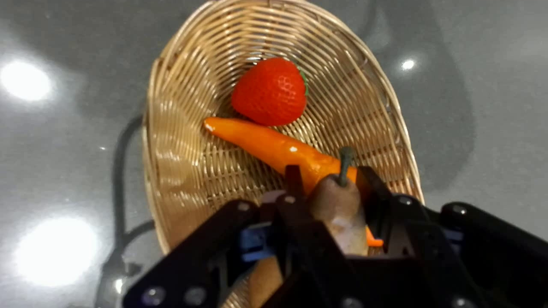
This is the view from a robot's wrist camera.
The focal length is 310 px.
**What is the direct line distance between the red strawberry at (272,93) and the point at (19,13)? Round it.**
6 inches

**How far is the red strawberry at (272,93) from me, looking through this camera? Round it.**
8 inches

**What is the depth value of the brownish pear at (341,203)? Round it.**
6 inches

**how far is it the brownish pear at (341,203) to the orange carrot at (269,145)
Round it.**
3 inches

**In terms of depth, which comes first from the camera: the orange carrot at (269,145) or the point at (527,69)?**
the orange carrot at (269,145)

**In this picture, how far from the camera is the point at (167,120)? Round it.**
7 inches

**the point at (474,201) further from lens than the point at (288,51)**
yes

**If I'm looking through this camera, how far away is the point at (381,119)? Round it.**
8 inches

